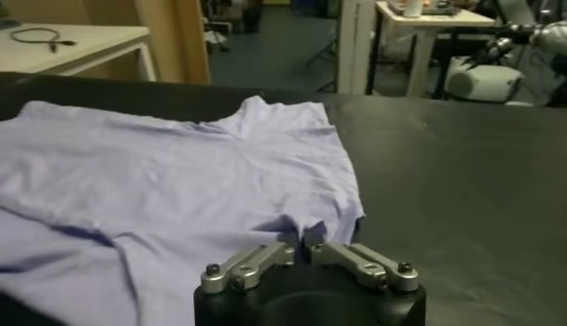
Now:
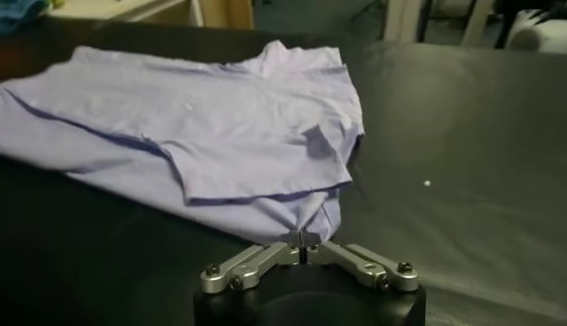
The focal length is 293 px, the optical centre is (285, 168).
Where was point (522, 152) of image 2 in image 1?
[503, 227]
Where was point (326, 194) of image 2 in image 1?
hidden
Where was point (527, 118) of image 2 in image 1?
[497, 181]
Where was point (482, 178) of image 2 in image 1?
[469, 267]
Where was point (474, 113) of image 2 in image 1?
[443, 177]
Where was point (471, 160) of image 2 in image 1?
[453, 241]
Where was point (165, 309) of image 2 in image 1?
out of view
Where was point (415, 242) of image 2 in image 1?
out of view
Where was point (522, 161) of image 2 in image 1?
[506, 239]
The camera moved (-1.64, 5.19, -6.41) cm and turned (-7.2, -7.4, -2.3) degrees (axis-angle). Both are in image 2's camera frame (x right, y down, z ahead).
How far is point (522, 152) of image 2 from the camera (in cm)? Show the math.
Same point in image 1: (503, 227)
Lens distortion: small
Corrected for the turn = (503, 227) rotated by (7.2, 7.4, 2.3) degrees = (561, 204)
Disparity in y = 204 - 152 = 52 px
Pixels from centre = 204 - 168 = 36 px
Depth = (focal length × move down - pixels from centre × move ahead) / disparity = (293 × 5.19 - 36 × (-6.41)) / 52 = (1520.67 - (-230.76)) / 52 = 1751.43 / 52 = 33.7 cm
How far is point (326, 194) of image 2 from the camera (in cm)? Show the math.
Same point in image 1: hidden, so can't triangulate
Depth ≈ 28.0 cm
